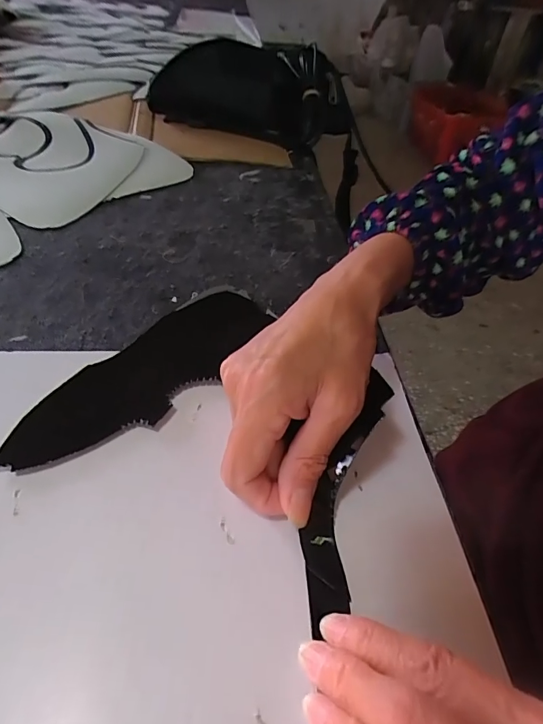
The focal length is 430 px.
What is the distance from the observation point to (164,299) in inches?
12.65

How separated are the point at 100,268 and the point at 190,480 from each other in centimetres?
20.3

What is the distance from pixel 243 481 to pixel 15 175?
421 millimetres

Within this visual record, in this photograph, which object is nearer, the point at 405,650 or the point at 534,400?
the point at 405,650

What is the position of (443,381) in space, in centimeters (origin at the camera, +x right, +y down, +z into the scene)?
(55.0, 6.2, 135.7)

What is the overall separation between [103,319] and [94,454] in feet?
0.38

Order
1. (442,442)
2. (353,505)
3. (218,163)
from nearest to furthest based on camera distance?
(353,505)
(218,163)
(442,442)

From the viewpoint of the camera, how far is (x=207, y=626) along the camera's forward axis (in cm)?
18.7

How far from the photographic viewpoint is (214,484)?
0.23 metres

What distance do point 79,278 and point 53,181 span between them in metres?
0.18

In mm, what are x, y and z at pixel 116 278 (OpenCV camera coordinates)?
(-122, -66, 336)

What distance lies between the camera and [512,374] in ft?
4.57

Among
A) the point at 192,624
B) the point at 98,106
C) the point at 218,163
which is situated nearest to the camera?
the point at 192,624

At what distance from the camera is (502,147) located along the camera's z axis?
28.7 cm

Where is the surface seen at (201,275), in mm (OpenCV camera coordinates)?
(-57, -70, 347)

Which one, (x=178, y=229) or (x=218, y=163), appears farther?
(x=218, y=163)

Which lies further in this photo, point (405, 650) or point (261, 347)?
point (261, 347)

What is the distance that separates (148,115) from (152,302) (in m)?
0.40

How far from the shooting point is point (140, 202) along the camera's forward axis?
1.381ft

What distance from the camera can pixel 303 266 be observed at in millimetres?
375

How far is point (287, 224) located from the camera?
42.0 centimetres

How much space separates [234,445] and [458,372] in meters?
1.33

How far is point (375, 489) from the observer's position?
0.744 feet
